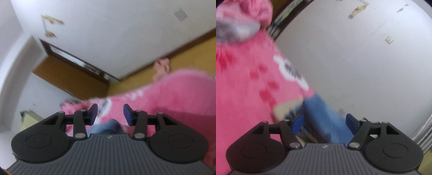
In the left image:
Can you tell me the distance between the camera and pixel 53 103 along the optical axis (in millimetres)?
2394

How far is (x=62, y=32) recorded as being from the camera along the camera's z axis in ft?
4.137

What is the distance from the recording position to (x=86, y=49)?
4.956ft

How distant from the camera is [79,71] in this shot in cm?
256.5

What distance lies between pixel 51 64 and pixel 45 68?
0.195m

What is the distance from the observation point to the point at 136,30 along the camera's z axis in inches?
32.18

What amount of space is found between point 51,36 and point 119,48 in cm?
132.9

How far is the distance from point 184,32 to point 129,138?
0.909m

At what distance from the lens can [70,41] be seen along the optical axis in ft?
4.736

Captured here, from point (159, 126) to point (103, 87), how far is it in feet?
8.427

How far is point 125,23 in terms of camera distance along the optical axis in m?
0.786

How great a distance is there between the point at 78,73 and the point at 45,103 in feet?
4.213

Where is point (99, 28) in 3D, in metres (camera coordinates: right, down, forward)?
(-0.118, -0.597, 0.971)

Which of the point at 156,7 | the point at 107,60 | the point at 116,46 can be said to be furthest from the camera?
the point at 107,60

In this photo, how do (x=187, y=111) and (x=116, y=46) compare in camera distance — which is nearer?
(x=187, y=111)

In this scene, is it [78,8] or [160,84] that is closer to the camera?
[160,84]

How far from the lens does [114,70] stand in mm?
1810

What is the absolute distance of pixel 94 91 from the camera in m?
2.483

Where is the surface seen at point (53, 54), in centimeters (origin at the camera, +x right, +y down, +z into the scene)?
(-160.9, -79.5, 236.7)

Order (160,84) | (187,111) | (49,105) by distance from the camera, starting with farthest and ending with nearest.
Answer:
1. (49,105)
2. (160,84)
3. (187,111)

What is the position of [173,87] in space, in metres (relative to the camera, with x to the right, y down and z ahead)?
(0.102, 0.007, 0.139)

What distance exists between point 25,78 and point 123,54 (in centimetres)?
274.3
